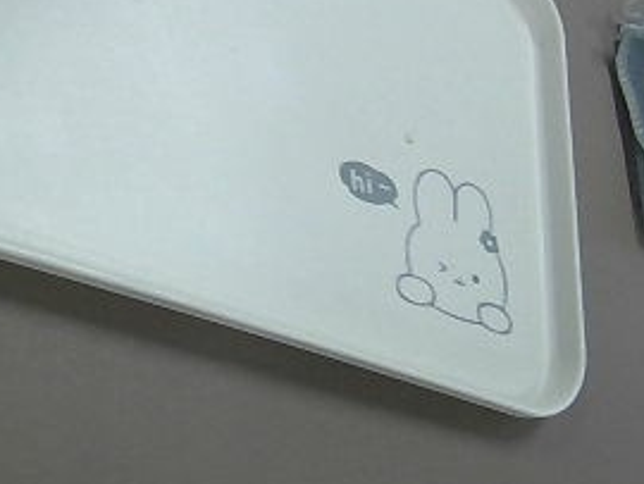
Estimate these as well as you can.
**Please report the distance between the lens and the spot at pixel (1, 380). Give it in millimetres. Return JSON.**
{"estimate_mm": 308}

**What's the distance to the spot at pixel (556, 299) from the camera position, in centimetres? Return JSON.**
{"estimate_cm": 47.0}

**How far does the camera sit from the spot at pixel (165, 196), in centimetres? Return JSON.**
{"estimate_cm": 36.5}

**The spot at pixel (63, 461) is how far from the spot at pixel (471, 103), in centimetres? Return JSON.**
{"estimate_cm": 25.1}

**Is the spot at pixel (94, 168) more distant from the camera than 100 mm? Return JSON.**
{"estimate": true}

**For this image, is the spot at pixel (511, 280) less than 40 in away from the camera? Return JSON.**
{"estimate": true}

